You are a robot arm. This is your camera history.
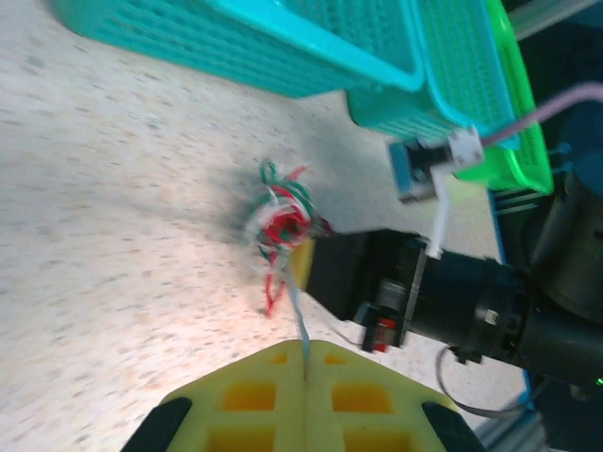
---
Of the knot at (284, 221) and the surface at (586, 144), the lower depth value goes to the knot at (284, 221).
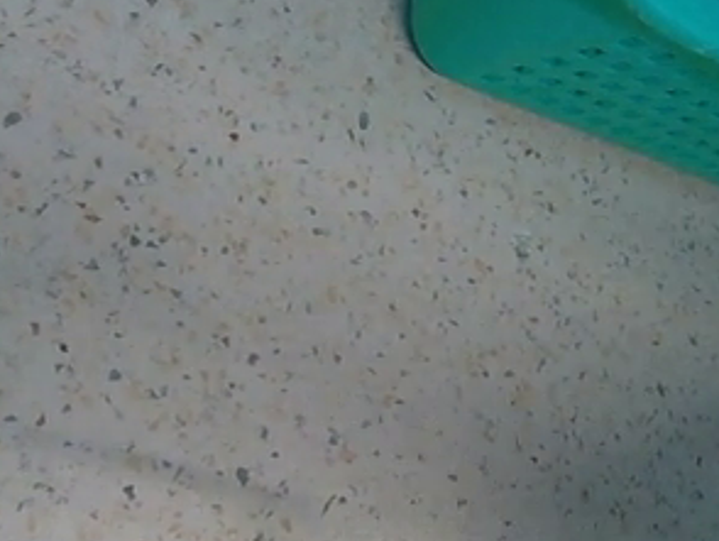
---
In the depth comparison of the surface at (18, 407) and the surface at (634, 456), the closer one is the surface at (18, 407).
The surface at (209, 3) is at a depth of 0.253 meters.
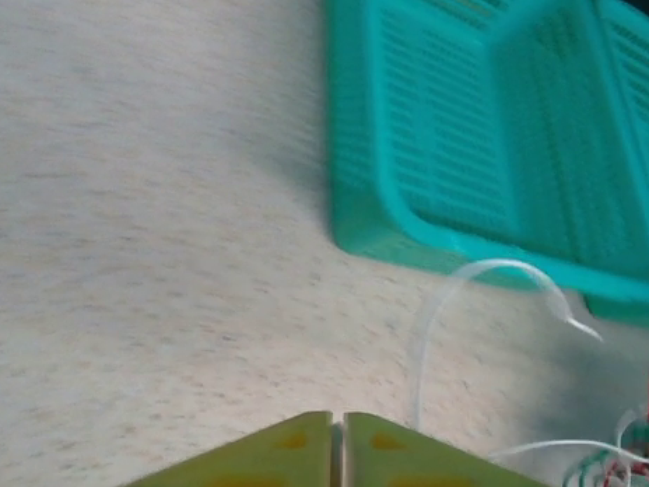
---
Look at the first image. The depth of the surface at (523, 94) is 0.689 meters.
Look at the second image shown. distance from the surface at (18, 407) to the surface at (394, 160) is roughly 0.124 meters
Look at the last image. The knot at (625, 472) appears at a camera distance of 0.333 meters.
